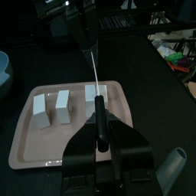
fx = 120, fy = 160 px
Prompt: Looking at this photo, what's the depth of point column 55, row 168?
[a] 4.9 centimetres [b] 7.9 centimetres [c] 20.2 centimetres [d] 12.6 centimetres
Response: c

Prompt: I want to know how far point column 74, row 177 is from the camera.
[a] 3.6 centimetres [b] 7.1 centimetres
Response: b

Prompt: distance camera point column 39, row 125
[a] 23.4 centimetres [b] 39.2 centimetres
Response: a

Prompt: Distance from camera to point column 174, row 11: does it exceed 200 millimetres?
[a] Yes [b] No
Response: a

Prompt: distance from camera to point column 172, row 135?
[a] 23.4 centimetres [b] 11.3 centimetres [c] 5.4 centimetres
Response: a

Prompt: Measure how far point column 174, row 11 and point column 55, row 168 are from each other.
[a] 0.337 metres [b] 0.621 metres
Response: b

